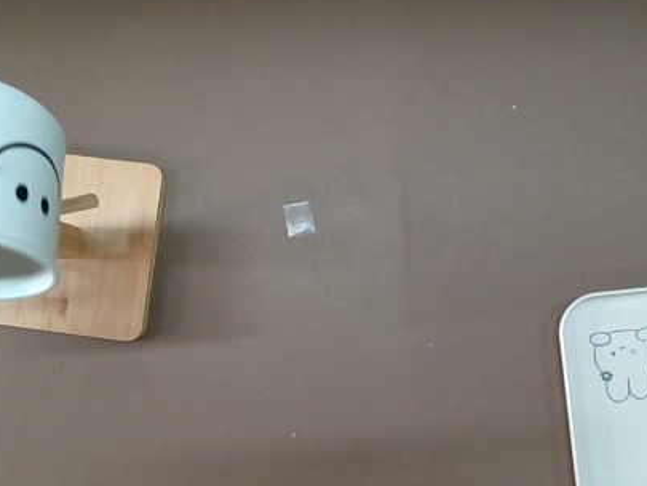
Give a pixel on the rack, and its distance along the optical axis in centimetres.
(114, 278), 56 cm
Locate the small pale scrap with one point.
(299, 219)
